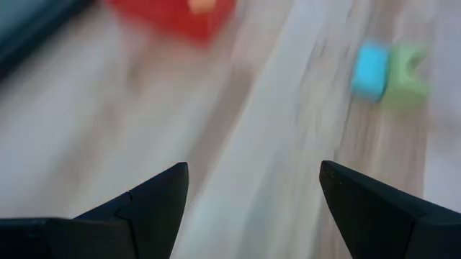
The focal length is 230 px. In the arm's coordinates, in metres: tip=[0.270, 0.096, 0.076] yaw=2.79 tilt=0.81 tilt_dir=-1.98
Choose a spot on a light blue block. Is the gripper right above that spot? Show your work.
Light blue block: pixel (370, 67)
Spot straight below the gripper: (239, 204)
Offset right in the picture ≈ 0.134 m
Offset up in the picture ≈ 0.130 m
Picture right, in the arm's axes = (cos(yaw), sin(yaw)) = (cos(2.79), sin(2.79)) = (-0.939, 0.344)
Picture up, in the arm's axes = (-sin(yaw), cos(yaw)) = (-0.344, -0.939)
Move = offset right · picture right + offset up · picture up = 0.134 · (-0.939, 0.344) + 0.130 · (-0.344, -0.939) = (-0.171, -0.076) m
Goal = tip + move = (0.270, 0.096) + (-0.171, -0.076) = (0.099, 0.020) m
Distance to move = √((-0.171)² + (-0.076)²) = 0.187 m
Lined up (within 0.02 m)? 0.187 ≥ 0.02, so no
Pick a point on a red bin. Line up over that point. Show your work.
Red bin: pixel (167, 14)
Spot straight below the gripper: (239, 204)
Offset right in the picture ≈ -0.076 m
Offset up in the picture ≈ 0.189 m
Picture right, in the arm's axes = (cos(yaw), sin(yaw)) = (cos(2.79), sin(2.79)) = (-0.939, 0.344)
Picture up, in the arm's axes = (-sin(yaw), cos(yaw)) = (-0.344, -0.939)
Move = offset right · picture right + offset up · picture up = -0.076 · (-0.939, 0.344) + 0.189 · (-0.344, -0.939) = (0.006, -0.204) m
Goal = tip + move = (0.270, 0.096) + (0.006, -0.204) = (0.276, -0.108) m
Distance to move = √(0.006² + (-0.204)²) = 0.204 m
Lined up before moving (within 0.02 m)? 0.204 ≥ 0.02, so no
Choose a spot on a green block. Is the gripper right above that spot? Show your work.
Green block: pixel (407, 88)
Spot straight below the gripper: (239, 204)
Offset right in the picture ≈ 0.157 m
Offset up in the picture ≈ 0.100 m
Picture right, in the arm's axes = (cos(yaw), sin(yaw)) = (cos(2.79), sin(2.79)) = (-0.939, 0.344)
Picture up, in the arm's axes = (-sin(yaw), cos(yaw)) = (-0.344, -0.939)
Move = offset right · picture right + offset up · picture up = 0.157 · (-0.939, 0.344) + 0.100 · (-0.344, -0.939) = (-0.182, -0.040) m
Goal = tip + move = (0.270, 0.096) + (-0.182, -0.040) = (0.088, 0.056) m
Distance to move = √((-0.182)² + (-0.040)²) = 0.186 m
Lined up (within 0.02 m)? 0.186 ≥ 0.02, so no
